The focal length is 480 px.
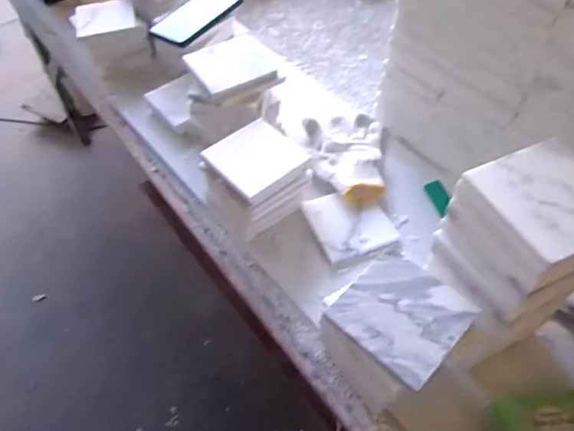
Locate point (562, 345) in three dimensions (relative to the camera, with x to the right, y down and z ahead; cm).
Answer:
(31.3, 14.8, 56.2)

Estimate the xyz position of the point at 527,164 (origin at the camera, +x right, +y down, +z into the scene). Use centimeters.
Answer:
(20.5, -4.3, 42.0)

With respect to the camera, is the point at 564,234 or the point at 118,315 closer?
the point at 564,234

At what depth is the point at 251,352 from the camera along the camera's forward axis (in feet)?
4.562

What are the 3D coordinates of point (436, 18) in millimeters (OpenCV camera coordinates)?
(187, -247, 611)

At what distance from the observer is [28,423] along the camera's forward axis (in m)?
1.351

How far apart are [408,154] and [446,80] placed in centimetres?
13.2

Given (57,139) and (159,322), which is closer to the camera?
(159,322)

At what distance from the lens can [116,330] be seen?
1546mm

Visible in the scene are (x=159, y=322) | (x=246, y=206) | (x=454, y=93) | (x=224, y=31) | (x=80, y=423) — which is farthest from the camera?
(x=159, y=322)

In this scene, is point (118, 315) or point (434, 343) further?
point (118, 315)

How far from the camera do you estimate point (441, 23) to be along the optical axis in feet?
2.007

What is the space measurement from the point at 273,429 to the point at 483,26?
3.678ft

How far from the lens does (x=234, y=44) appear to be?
0.734 meters

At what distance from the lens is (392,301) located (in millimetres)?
441

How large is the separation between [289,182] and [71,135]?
5.513 feet

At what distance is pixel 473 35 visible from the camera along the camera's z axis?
58.6 cm

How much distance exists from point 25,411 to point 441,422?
1338mm

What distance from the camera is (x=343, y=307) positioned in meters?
0.437

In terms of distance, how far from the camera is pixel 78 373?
147.6cm

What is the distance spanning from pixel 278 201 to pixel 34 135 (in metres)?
1.684

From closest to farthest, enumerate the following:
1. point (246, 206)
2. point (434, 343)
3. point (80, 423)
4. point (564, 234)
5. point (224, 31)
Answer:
point (564, 234) < point (434, 343) < point (246, 206) < point (224, 31) < point (80, 423)

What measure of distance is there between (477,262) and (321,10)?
77.9cm
